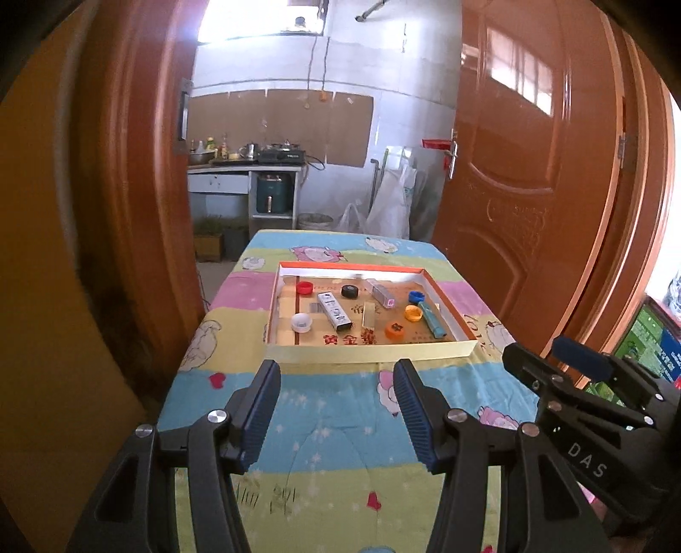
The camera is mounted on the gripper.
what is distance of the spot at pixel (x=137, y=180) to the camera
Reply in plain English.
Close to 0.18 metres.
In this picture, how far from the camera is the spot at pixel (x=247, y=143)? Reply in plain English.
The camera is 1.82 metres from the spot at pixel (x=247, y=143).
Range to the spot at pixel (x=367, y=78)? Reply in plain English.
Estimated at 1.59 metres.
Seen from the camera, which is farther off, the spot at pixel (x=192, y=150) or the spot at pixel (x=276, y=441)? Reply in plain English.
It would be the spot at pixel (x=192, y=150).
